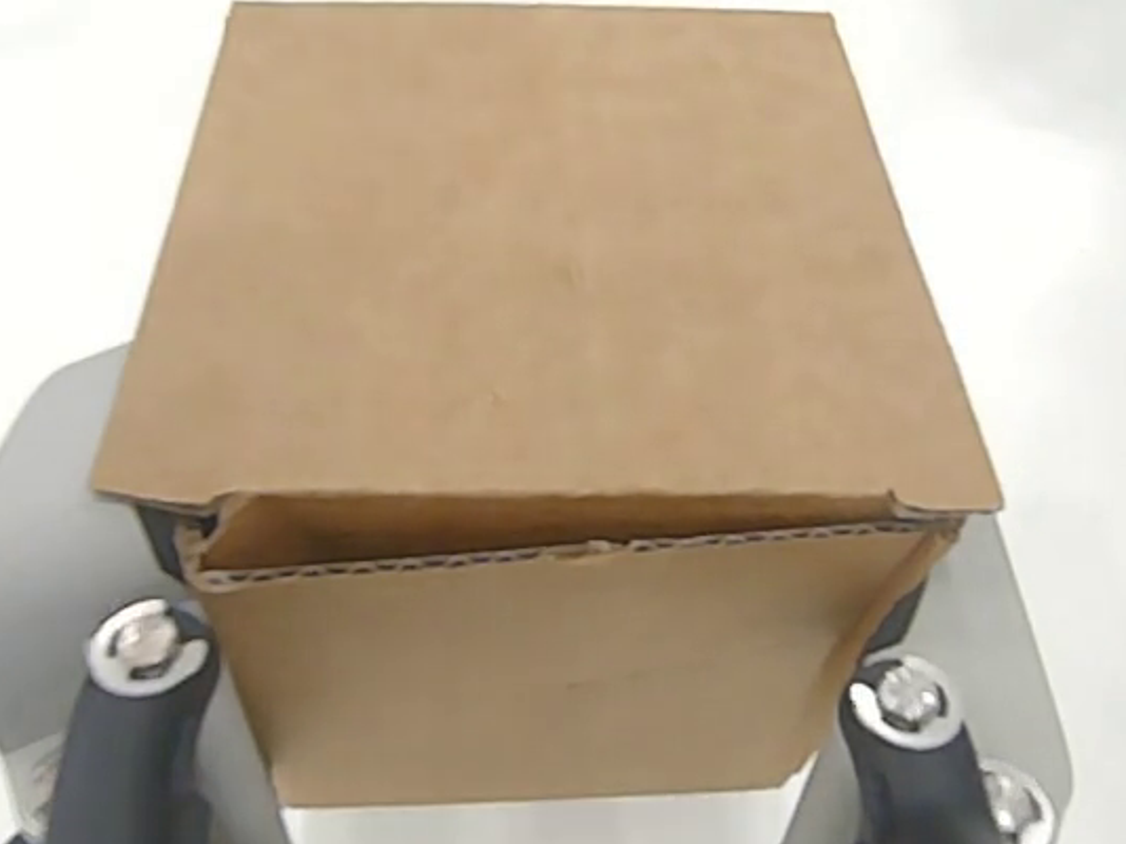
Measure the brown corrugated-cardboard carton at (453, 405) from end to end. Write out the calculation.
Physical size ~ 8.4 cm
Endpoints: (117, 405), (968, 405)
Size in the image = 968 - 117 = 851 px
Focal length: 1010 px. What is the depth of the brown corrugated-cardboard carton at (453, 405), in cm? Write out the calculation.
Distance from the camera = focal length * physical size / size in the image = 1010 * 8.4 / 851 = 10.0 cm
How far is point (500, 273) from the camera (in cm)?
10.9
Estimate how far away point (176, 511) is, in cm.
9.5
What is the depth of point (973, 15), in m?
0.316
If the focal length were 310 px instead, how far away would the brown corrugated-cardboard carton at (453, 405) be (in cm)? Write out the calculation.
Distance from the camera = focal length * physical size / size in the image = 310 * 8.4 / 851 = 3.1 cm
